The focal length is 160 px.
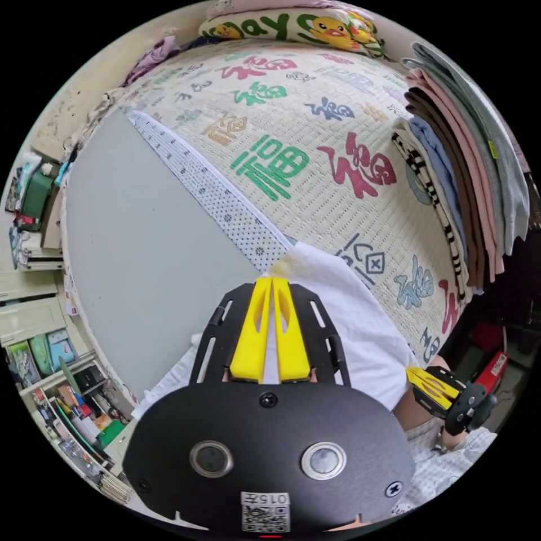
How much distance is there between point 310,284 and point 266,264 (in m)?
0.06

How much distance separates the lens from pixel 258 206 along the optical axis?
0.646ft

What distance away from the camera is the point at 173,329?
201mm

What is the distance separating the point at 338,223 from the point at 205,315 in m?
0.21

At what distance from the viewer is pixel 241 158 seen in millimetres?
195

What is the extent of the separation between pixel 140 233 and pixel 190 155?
0.501ft

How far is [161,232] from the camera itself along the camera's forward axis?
7.81 inches

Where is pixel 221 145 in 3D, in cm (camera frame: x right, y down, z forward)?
(-8.4, -20.8, 19.5)

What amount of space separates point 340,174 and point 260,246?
156 millimetres

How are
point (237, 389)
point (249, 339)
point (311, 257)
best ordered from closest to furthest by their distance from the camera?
point (237, 389) < point (249, 339) < point (311, 257)

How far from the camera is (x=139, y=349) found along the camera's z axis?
207 millimetres

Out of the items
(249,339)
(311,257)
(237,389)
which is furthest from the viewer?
(311,257)

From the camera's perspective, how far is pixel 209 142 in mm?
196

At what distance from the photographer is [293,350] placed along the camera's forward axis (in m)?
0.07

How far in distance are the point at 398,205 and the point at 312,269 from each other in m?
0.18

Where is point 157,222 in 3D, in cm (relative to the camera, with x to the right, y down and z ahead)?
(-18.0, -8.2, 19.9)

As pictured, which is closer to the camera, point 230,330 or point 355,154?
point 230,330

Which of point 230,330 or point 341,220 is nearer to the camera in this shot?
point 230,330

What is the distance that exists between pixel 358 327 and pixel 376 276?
0.07 m

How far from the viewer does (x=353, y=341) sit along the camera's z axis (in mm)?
193

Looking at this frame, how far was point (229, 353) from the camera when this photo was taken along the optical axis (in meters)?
0.07

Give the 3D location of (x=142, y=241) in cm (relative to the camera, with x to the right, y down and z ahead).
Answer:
(-21.3, -5.4, 20.1)
